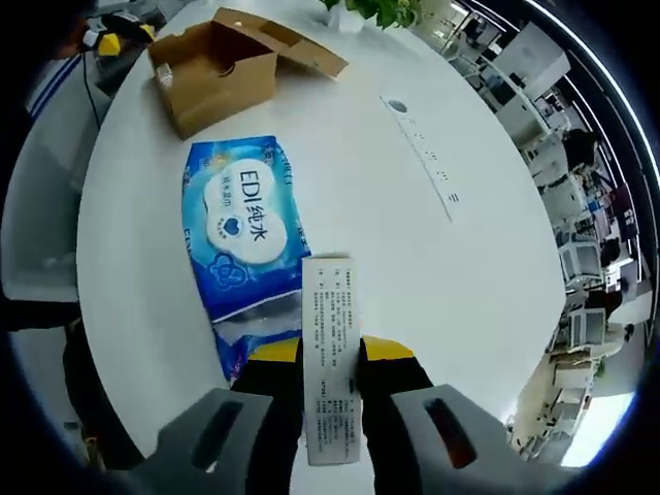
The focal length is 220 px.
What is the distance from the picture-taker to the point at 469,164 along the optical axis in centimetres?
36.5

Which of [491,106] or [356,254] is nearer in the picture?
[356,254]

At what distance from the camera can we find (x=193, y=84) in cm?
15.9

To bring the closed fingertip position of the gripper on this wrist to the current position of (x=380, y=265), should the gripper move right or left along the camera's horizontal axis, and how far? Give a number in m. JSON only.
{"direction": "right", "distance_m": 0.046}

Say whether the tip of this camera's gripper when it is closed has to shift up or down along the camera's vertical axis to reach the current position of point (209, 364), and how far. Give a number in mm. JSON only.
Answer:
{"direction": "down", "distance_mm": 69}

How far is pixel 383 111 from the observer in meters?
0.335

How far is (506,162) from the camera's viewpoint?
17.39 inches

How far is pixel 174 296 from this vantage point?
0.183 m

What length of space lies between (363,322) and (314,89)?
374mm

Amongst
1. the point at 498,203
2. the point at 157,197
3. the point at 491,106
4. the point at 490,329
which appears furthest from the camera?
the point at 491,106

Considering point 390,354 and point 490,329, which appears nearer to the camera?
point 390,354

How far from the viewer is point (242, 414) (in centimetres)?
4.7

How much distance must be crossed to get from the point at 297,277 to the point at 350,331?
93mm

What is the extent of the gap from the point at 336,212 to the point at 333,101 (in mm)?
212

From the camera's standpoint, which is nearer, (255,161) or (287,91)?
(255,161)

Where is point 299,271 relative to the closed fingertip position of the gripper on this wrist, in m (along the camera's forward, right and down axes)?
(0.056, -0.038, -0.032)

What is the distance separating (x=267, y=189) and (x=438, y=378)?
319 mm

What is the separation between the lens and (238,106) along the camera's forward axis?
0.819ft

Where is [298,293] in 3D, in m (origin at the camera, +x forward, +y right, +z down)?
(0.177, -0.027, 0.041)

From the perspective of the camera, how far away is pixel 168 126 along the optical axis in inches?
8.93

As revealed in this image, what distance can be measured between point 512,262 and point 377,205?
12.80 inches

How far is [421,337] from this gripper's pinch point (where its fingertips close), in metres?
0.163

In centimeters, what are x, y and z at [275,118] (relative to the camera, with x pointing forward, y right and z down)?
(27.3, -8.0, -18.4)

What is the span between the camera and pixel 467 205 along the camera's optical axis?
1.063 feet

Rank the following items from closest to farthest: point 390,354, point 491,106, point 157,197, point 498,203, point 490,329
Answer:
point 390,354 < point 157,197 < point 490,329 < point 498,203 < point 491,106

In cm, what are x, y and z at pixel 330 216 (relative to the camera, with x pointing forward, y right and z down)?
(25.1, 0.0, -3.2)

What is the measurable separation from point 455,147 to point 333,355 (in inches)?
17.77
